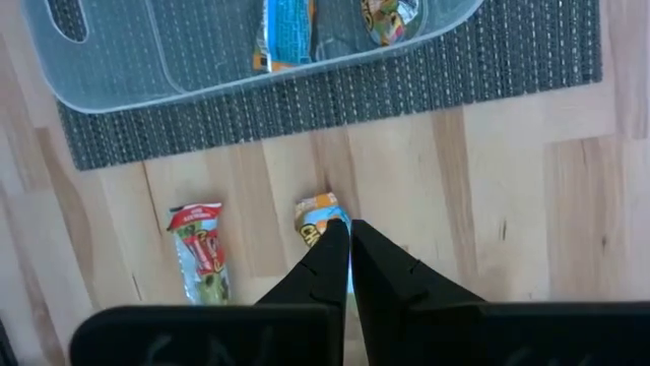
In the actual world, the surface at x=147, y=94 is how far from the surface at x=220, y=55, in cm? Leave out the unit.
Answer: 6.1
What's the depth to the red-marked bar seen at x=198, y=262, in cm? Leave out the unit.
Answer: 22.1
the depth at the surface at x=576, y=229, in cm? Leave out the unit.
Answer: 20.8
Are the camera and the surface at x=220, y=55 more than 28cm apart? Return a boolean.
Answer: false
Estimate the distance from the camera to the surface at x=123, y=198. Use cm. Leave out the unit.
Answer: 25.2
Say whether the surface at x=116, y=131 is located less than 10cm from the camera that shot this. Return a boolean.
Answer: false
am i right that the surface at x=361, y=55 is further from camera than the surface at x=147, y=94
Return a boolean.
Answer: false
